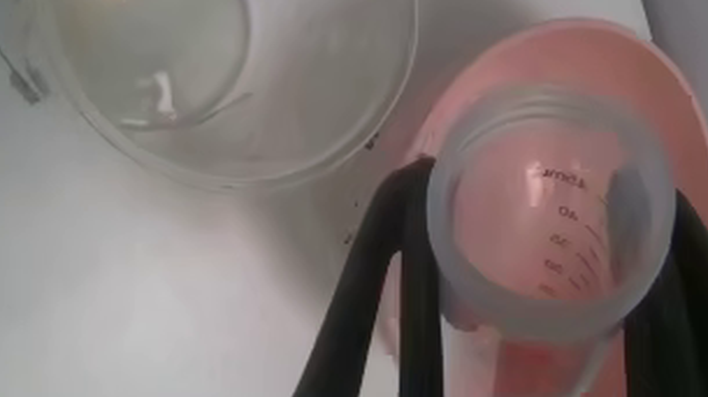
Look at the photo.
The Euclidean distance from the pink bowl at (685, 124) to the point at (240, 286) measures 18 centimetres.
The Euclidean distance from the point at (96, 361) to the point at (354, 138) measures 12 centimetres.
The Euclidean distance from the point at (437, 112) to the point at (342, 66) measures 7 centimetres.
The Euclidean distance from the point at (300, 256) to the point at (145, 29) measures 10 centimetres.
By my estimate, the pink bowl at (685, 124) is 28 centimetres from the camera.
When the point at (145, 29) and the point at (354, 138) are compared by distance to the camera, the closer is the point at (145, 29).
The distance from the camera to the point at (300, 256) is 29 centimetres.
Between the point at (437, 112) and the point at (96, 361), the more distant from the lens is the point at (96, 361).
